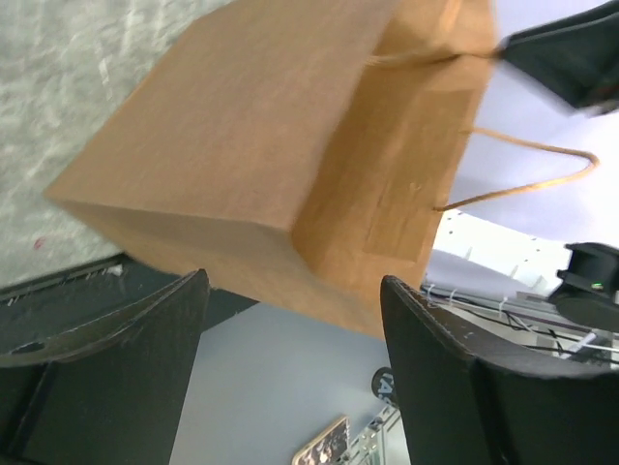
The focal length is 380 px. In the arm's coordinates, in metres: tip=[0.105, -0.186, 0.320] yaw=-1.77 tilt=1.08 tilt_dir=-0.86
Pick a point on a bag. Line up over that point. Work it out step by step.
Bag: pixel (280, 160)
Spot straight below the gripper: (57, 227)
Offset right in the picture ≈ 0.015 m
Offset up in the picture ≈ 0.048 m
Picture right, in the arm's axes = (cos(yaw), sin(yaw)) = (cos(-1.77), sin(-1.77)) = (-0.198, -0.980)
Picture up, in the arm's axes = (-sin(yaw), cos(yaw)) = (0.980, -0.198)
Move = offset right * picture right + offset up * picture up = 0.015 * (-0.198, -0.980) + 0.048 * (0.980, -0.198) = (0.044, -0.024) m
New position = tip + move = (0.105, -0.186) + (0.044, -0.024) = (0.149, -0.210) m
Distance to move = sqrt(0.044^2 + (-0.024)^2) = 0.050 m
Lined up to begin with (within 0.02 m)? 0.050 >= 0.02, so no
